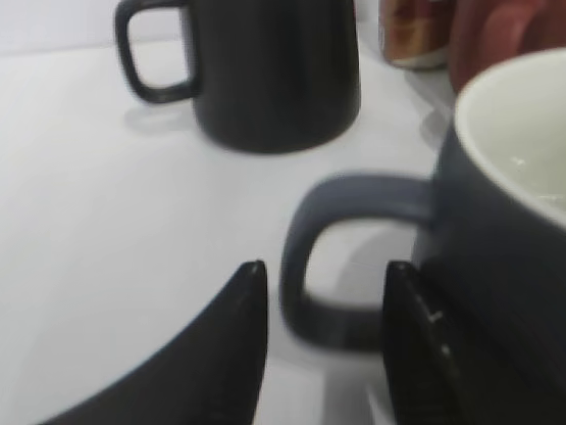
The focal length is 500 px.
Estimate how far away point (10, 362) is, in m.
0.153
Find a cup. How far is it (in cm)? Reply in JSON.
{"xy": [263, 1], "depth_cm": 20.4}
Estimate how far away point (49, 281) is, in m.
0.181
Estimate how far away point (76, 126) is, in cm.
27.7
